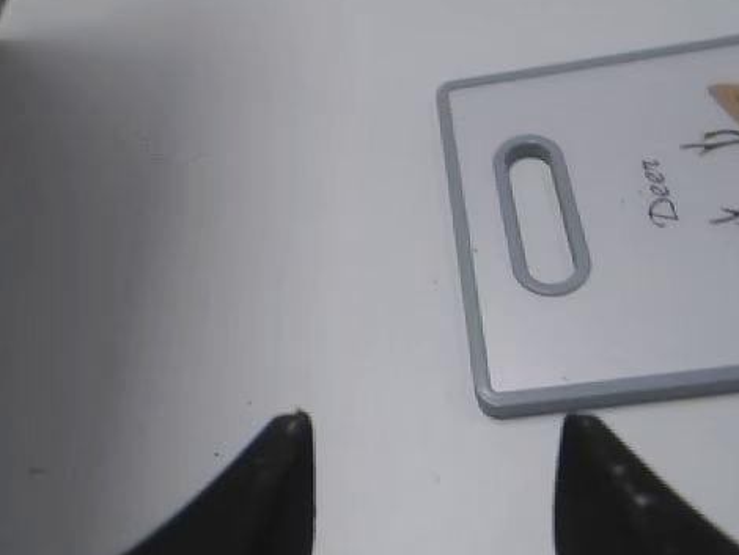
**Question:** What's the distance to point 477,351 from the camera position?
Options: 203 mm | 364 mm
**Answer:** 364 mm

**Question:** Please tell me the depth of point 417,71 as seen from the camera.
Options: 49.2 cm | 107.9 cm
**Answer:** 49.2 cm

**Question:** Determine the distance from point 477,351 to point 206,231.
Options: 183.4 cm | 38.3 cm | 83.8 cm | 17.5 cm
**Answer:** 17.5 cm

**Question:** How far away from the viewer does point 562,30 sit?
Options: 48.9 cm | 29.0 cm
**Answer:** 48.9 cm

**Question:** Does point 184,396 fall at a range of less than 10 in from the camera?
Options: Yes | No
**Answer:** No

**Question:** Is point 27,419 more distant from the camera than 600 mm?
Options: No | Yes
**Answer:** No

